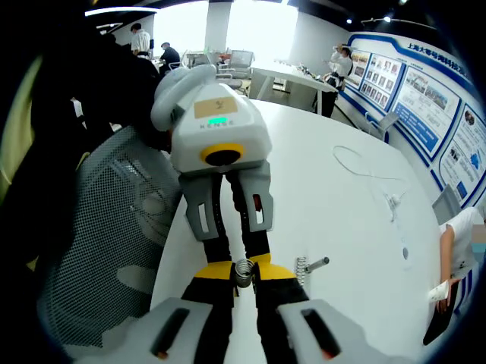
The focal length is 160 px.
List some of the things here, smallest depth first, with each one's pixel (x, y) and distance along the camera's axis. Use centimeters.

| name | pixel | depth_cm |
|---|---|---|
| grey metal rod | [321, 262] | 19.1 |
| white desk | [271, 70] | 160.6 |
| grey mesh chair | [240, 62] | 248.0 |

